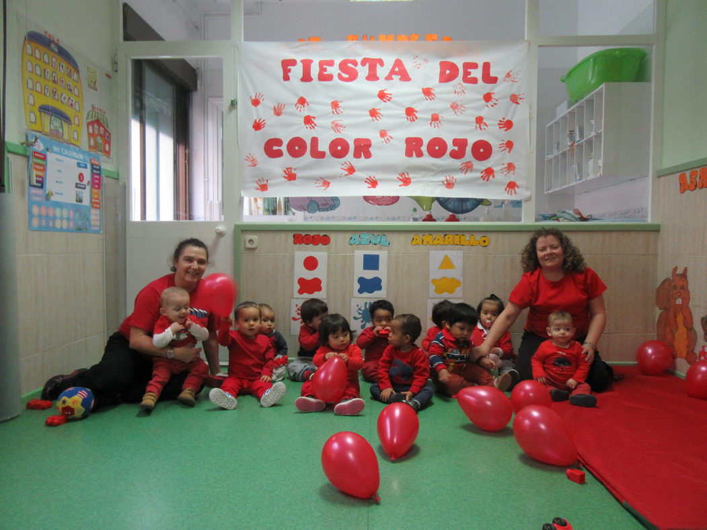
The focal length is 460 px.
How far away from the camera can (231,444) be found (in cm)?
189

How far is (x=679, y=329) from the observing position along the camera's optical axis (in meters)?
2.87

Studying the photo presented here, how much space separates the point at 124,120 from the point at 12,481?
2491mm

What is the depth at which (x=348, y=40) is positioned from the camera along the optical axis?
322 cm

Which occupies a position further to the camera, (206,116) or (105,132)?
(206,116)

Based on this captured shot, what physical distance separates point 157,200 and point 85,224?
2.21ft

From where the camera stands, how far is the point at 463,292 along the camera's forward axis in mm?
3184

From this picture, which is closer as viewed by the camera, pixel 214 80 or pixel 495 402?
pixel 495 402

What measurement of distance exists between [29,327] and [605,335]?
350cm

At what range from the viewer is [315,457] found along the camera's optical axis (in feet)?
5.81

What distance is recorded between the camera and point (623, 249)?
3.13 m

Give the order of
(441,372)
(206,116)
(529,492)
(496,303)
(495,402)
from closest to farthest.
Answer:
(529,492)
(495,402)
(441,372)
(496,303)
(206,116)

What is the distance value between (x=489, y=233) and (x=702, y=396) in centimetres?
148

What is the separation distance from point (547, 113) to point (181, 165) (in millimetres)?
3770

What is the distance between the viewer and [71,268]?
2.75 meters

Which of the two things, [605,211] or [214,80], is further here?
[605,211]

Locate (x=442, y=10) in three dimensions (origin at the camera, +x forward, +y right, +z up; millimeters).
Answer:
(4562, 880, 2523)

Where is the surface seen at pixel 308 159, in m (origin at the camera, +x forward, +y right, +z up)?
(3.21, -0.31, 0.73)

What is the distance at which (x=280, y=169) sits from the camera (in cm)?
323

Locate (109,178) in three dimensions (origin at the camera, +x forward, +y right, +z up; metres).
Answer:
(3.15, -1.66, 0.59)

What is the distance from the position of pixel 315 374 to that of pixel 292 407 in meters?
0.25

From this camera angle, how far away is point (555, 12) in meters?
4.71

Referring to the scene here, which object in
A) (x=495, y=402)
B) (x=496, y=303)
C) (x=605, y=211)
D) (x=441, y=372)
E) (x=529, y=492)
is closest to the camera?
(x=529, y=492)
